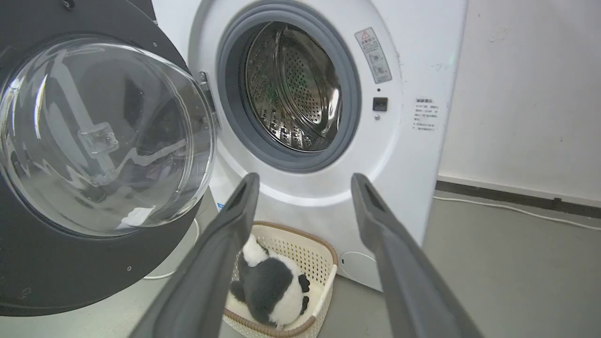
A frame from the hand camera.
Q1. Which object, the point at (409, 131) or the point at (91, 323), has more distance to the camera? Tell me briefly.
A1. The point at (91, 323) sits farther back.

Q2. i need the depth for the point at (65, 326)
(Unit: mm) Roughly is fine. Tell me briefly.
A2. Close to 588 mm.

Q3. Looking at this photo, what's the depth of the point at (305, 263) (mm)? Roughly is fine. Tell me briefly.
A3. 623 mm.

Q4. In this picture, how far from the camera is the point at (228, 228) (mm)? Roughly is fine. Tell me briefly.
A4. Depth: 81 mm.

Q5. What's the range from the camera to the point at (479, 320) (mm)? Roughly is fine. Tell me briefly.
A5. That's 500 mm.

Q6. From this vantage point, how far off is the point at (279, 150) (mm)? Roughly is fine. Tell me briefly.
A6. Around 589 mm.

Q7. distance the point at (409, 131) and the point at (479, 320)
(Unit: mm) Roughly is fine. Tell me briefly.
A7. About 492 mm apart.

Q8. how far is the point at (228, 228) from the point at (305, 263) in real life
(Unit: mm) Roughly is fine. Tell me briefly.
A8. ~592 mm

